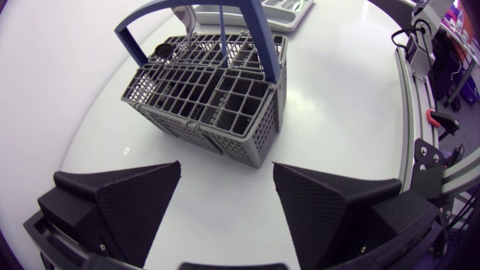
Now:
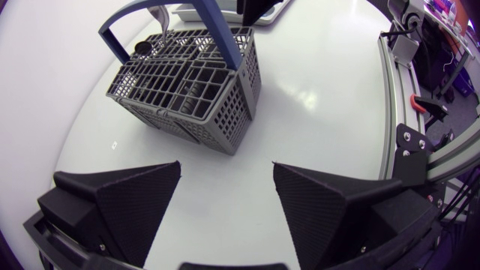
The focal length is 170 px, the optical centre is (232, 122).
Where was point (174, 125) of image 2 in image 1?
[200, 137]
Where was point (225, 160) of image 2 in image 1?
[250, 173]
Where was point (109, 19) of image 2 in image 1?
[128, 17]
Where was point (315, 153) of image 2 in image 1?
[338, 166]
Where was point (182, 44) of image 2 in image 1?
[209, 49]
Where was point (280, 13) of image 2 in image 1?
[301, 21]
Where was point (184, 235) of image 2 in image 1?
[203, 247]
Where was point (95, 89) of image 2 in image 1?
[105, 90]
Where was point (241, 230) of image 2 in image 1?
[264, 242]
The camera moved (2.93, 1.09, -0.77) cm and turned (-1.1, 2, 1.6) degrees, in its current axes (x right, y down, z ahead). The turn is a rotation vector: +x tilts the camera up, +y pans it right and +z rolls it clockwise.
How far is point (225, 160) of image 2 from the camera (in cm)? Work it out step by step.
In image 1: (250, 173)
Lens distortion: small
Corrected for the turn = (250, 173) rotated by (1.1, -2, -1.6) degrees = (245, 169)
Disparity in x = 245 - 225 = 20 px
Pixels from centre = 245 - 232 = 13 px
Depth = (focal length × move right - pixels from centre × move ahead) / disparity = (170 × 2.93 - 13 × (-0.77)) / 20 = (498.1 - (-10.01)) / 20 = 508.11 / 20 = 25.4 cm
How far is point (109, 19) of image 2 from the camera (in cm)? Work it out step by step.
In image 1: (128, 17)
Lens distortion: too large to triangulate
Depth ≈ 14.5 cm
